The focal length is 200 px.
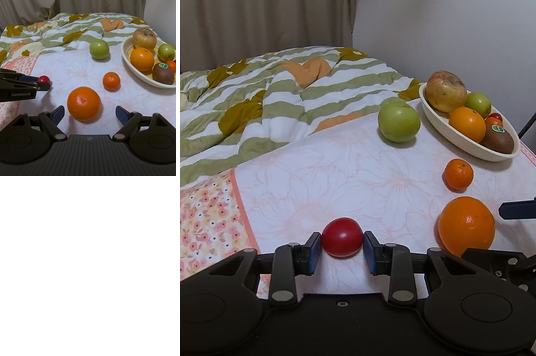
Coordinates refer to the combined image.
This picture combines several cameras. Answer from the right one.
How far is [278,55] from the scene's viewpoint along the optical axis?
89.0cm

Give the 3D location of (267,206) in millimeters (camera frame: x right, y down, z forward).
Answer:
(-86, 26, 180)

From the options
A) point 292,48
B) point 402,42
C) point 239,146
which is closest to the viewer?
point 239,146

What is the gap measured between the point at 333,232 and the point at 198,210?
5.72 inches

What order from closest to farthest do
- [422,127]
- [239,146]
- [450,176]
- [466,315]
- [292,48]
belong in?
1. [466,315]
2. [450,176]
3. [422,127]
4. [239,146]
5. [292,48]

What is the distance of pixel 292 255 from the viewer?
0.315 ft

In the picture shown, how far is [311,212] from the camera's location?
18.3cm

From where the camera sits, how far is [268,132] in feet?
1.475

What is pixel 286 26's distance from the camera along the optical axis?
954 mm

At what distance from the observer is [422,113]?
12.38 inches

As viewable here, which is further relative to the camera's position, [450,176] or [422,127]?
[422,127]

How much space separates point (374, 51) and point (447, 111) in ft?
3.332

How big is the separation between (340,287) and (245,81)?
0.851 meters

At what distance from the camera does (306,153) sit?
22.7cm

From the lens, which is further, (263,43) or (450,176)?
(263,43)

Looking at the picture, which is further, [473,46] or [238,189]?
[473,46]

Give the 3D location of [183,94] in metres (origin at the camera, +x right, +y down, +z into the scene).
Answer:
(-0.730, -0.381, 0.579)

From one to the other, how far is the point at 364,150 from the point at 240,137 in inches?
16.62

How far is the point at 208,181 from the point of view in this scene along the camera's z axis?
18.9 cm

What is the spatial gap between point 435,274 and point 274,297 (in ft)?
0.210

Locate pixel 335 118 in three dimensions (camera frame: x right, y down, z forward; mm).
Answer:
(-59, -161, 532)

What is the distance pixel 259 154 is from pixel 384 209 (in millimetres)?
327

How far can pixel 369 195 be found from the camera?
0.667 feet
